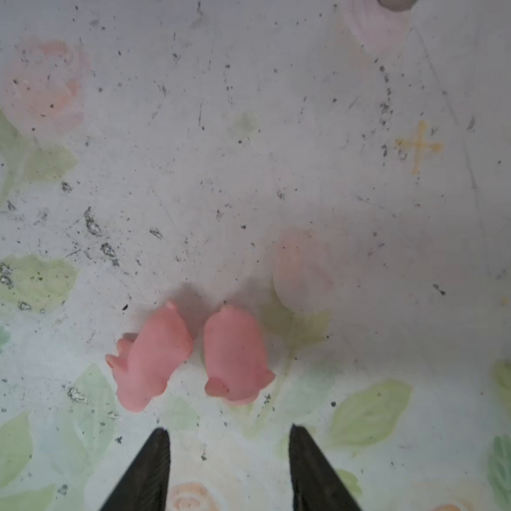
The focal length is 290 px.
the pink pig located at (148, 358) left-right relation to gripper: left
